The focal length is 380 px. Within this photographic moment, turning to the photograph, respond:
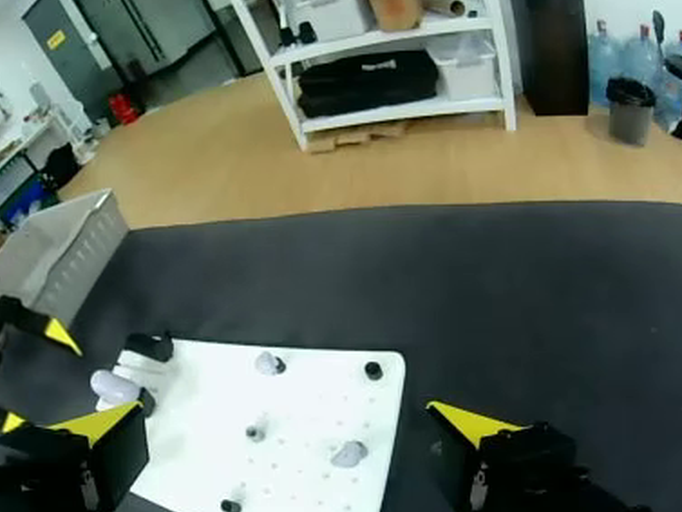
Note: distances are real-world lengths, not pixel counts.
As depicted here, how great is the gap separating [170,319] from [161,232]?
193mm

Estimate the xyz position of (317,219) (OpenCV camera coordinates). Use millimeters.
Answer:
(-26, -41, 435)

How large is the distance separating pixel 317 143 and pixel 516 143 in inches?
42.52

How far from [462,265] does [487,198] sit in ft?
4.143

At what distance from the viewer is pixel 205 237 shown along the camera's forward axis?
18.92 inches

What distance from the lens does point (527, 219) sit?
0.343m

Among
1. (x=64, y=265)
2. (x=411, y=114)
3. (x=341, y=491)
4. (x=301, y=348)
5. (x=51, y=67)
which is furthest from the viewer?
(x=51, y=67)

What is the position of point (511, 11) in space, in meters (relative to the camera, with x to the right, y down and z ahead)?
(0.983, -1.355, 1.662)

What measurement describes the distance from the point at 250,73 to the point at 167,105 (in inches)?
47.65

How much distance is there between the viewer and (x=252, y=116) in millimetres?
2784

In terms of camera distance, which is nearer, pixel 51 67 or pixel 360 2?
pixel 360 2

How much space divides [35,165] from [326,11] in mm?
4317

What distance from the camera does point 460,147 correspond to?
1755mm

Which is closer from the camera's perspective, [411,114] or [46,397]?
[46,397]

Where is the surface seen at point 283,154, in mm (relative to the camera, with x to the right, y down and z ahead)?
(-332, -602, 2197)

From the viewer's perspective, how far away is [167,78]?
12.842ft

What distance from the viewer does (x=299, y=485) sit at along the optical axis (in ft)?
0.747

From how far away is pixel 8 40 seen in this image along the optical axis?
9.962 feet

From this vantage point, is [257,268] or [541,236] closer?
[541,236]

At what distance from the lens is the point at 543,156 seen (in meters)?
1.548

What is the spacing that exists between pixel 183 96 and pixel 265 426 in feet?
15.486

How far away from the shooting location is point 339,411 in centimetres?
26.2

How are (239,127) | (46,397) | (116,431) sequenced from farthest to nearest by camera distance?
(239,127) > (46,397) > (116,431)
